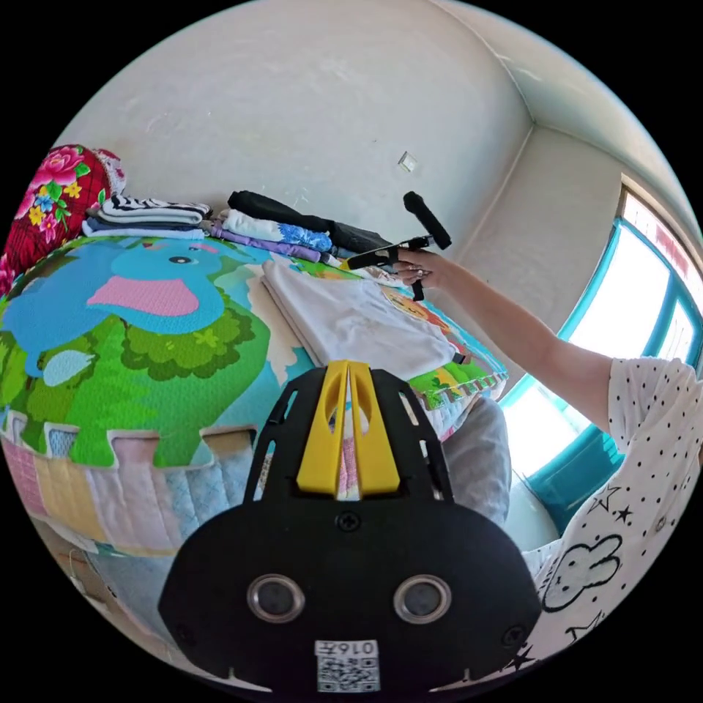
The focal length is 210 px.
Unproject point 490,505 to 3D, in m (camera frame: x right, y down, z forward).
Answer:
(0.265, 0.286, 0.286)

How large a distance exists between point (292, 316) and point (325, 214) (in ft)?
3.101

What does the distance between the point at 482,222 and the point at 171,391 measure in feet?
7.223

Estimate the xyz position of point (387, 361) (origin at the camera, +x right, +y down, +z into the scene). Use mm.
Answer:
(50, 4, 305)

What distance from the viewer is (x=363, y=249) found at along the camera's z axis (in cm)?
74.8

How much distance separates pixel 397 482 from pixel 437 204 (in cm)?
167.2

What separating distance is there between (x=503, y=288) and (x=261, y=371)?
6.006 ft

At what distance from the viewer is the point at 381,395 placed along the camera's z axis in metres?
0.095

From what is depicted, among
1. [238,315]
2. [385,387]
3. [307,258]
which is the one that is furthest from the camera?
[307,258]

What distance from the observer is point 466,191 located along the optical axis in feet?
3.725

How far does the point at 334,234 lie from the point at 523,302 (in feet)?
4.882

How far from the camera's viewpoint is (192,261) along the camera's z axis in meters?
0.306

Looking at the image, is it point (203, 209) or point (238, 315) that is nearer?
point (238, 315)

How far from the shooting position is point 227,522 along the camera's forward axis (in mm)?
41

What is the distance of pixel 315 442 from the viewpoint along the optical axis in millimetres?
73

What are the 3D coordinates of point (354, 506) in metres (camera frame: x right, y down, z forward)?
(0.000, 0.041, 0.049)

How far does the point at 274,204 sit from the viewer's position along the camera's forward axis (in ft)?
2.011

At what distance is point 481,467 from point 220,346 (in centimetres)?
48.4

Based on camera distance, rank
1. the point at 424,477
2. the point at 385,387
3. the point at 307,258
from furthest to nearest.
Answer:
the point at 307,258 > the point at 385,387 > the point at 424,477

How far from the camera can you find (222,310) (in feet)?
0.767

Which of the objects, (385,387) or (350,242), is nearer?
(385,387)

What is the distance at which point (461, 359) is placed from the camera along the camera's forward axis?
443mm

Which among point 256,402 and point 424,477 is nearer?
point 424,477
